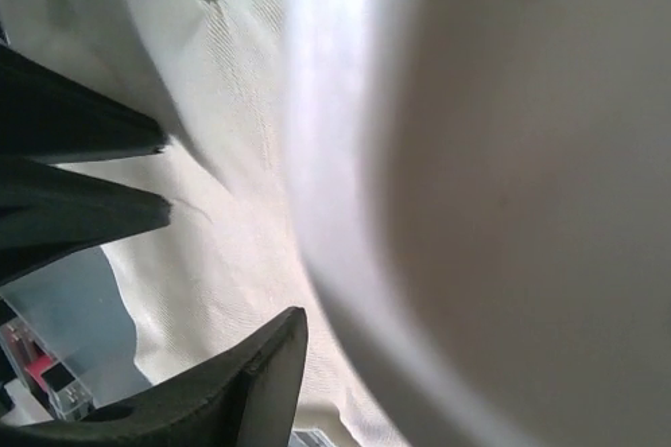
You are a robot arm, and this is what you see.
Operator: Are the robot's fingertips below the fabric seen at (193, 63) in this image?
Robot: Yes.
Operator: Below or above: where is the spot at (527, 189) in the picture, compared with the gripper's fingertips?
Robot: In the picture, the spot at (527, 189) is above the gripper's fingertips.
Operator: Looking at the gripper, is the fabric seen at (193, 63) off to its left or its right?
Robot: left
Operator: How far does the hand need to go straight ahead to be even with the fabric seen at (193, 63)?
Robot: Looks like 2.2 inches.
